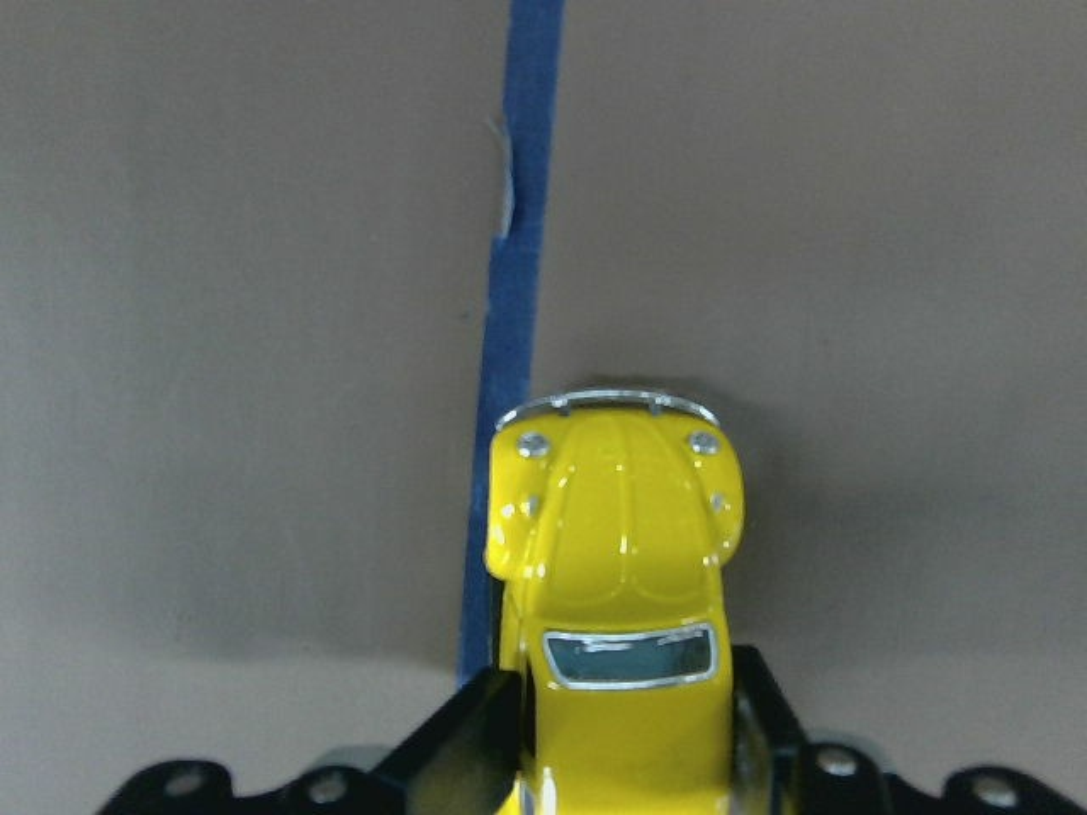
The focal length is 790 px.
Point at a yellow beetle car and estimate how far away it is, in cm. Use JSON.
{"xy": [617, 484], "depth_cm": 13.7}
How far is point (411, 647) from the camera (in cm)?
16.4
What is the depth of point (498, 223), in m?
0.15
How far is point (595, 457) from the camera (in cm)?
13.9
